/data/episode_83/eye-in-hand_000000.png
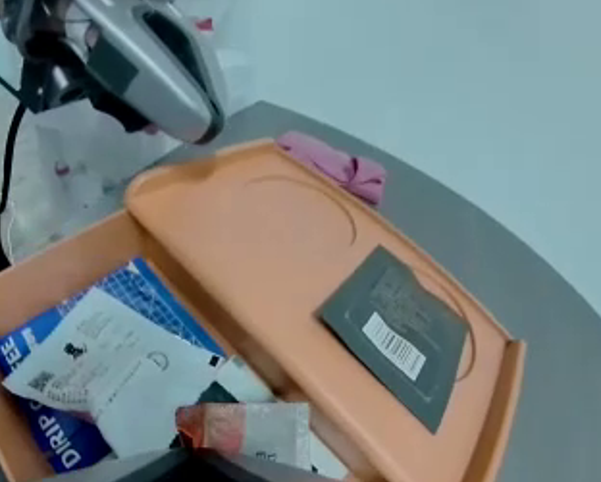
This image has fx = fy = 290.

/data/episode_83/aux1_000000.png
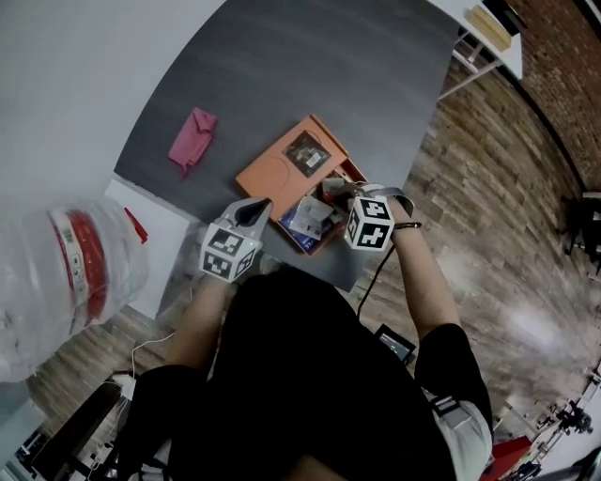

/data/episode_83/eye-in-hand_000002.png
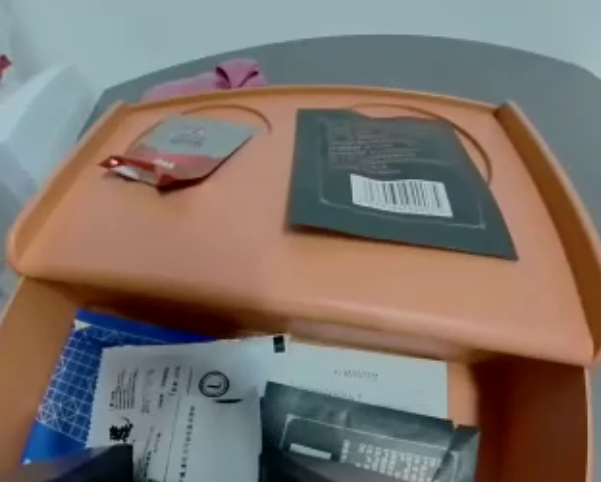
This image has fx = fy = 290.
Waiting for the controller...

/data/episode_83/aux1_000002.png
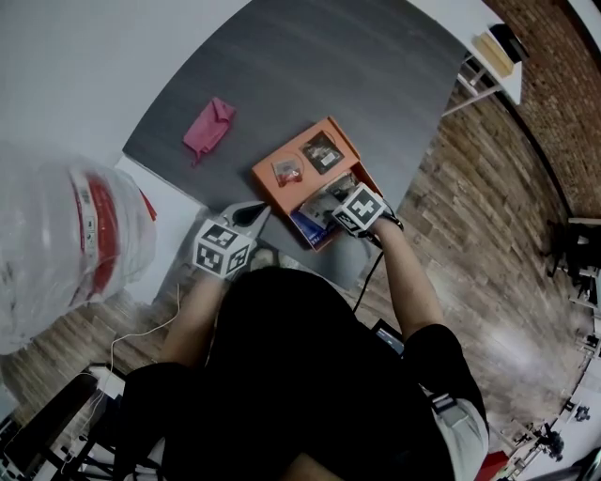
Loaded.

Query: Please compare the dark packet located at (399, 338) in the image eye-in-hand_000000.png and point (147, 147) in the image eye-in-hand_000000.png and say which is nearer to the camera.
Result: the dark packet located at (399, 338) in the image eye-in-hand_000000.png
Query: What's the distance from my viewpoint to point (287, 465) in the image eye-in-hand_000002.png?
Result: 2.8 in
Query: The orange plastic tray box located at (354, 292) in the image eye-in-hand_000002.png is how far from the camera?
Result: 3.4 in
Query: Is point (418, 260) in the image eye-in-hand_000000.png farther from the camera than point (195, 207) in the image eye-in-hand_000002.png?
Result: yes
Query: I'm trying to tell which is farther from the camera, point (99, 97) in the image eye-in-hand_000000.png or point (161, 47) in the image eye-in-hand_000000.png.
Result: point (99, 97) in the image eye-in-hand_000000.png
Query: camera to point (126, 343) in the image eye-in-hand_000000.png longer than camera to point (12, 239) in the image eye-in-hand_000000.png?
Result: no
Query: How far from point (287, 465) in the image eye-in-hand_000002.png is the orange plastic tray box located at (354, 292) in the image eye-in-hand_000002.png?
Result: 2.1 in
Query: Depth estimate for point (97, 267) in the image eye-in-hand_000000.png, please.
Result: 6.4 in
